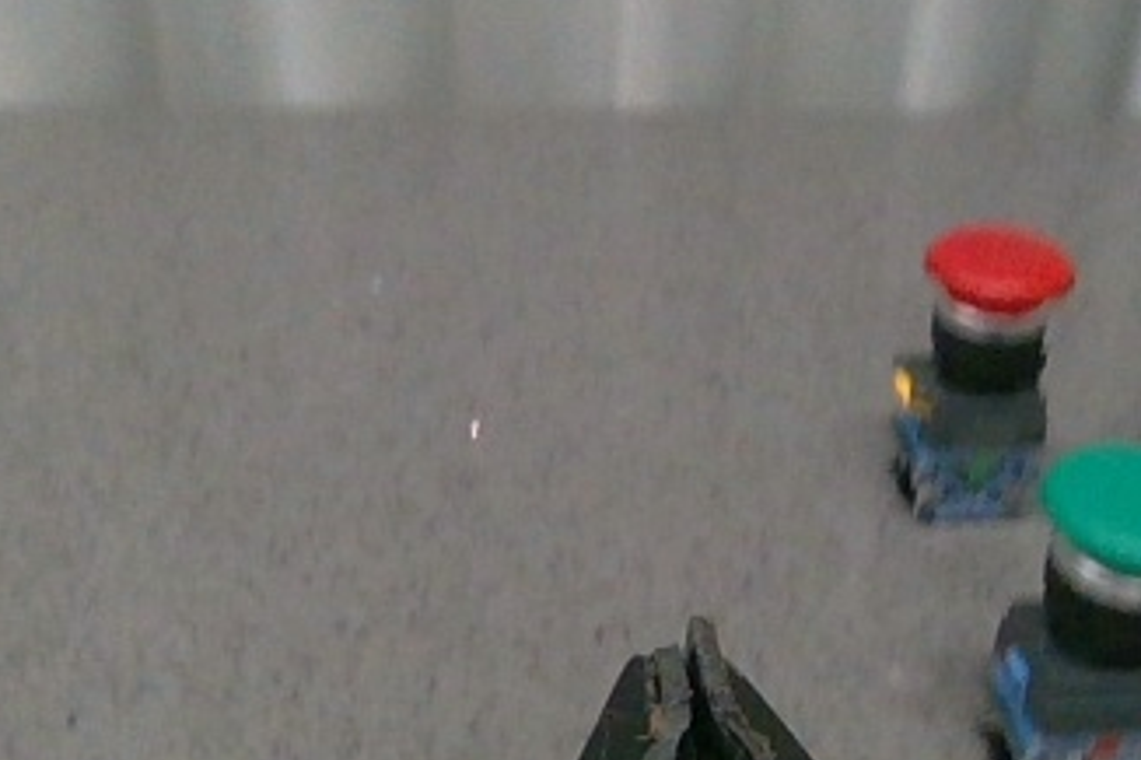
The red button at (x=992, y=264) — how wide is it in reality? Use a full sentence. The width across the red button at (x=992, y=264) works out to 1.4 in.
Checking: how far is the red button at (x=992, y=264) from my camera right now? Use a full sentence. In this image, the depth of the red button at (x=992, y=264) is roughly 14.0 in.
